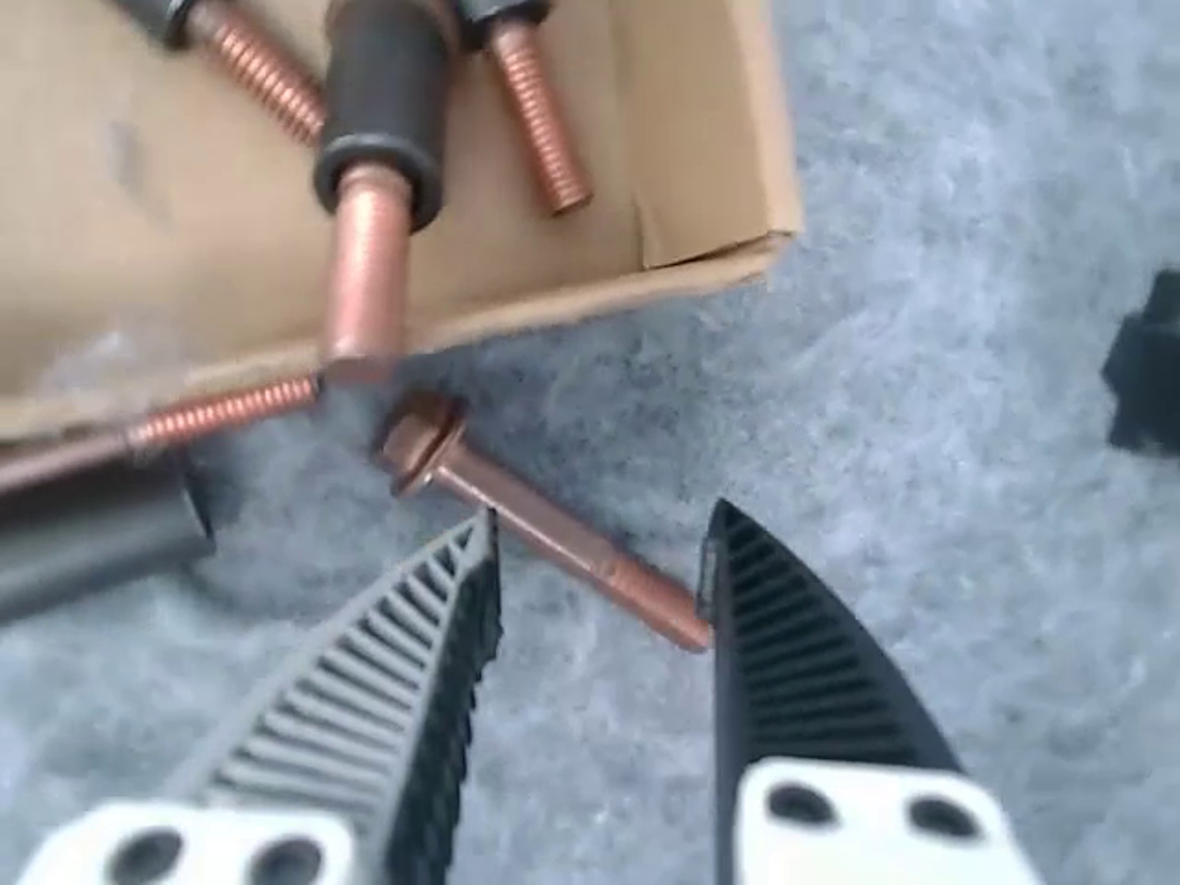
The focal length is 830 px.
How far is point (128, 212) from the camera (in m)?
0.129
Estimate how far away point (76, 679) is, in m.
0.129
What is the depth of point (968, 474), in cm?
18.1
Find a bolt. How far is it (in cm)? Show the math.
Pixel: (555, 539)
Edge pixels: (393, 417), (659, 633)
Size in pixels = sqrt((659 - 393)**2 + (633 - 417)**2) = 343 px
Physical size ~ 6.5 cm
Distance from the camera = focal length * physical size / size in pixels = 830 * 6.5 / 343 = 15.7 cm
